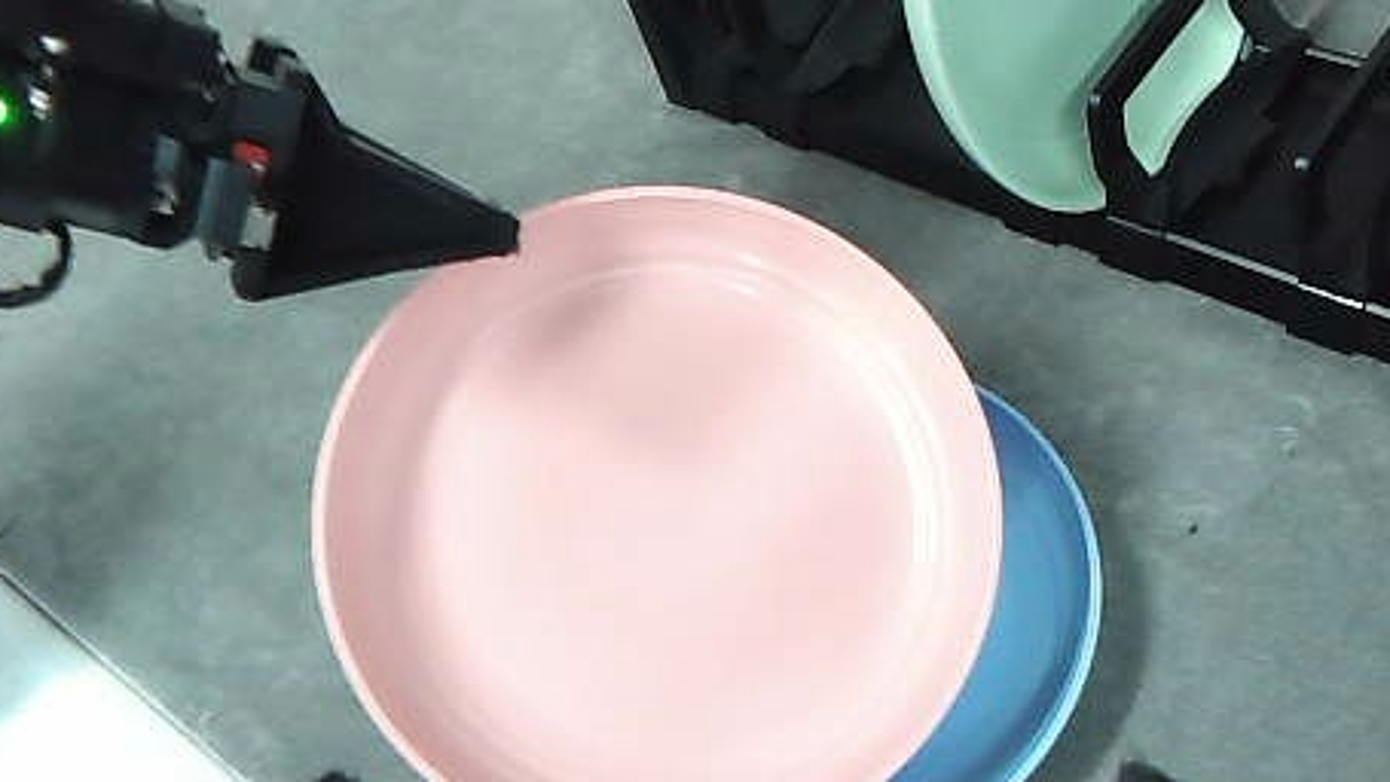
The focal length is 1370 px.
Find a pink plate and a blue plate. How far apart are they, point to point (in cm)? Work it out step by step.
Pink plate: pixel (655, 505), depth ~ 42.3 cm
Blue plate: pixel (1046, 627), depth ~ 44.0 cm
Gap in the image plane ~ 13.0 cm
Depth gap = 44.0 - 42.3 = 1.7 cm
Total distance = sqrt(gap in the image plane**2 + depth gap**2) = sqrt(13.0**2 + 1.7**2) = 13.1 cm
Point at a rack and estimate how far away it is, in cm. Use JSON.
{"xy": [1385, 276], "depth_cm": 46.4}
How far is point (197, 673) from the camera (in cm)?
54.5
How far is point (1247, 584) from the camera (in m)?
0.444
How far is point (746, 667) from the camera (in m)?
0.406
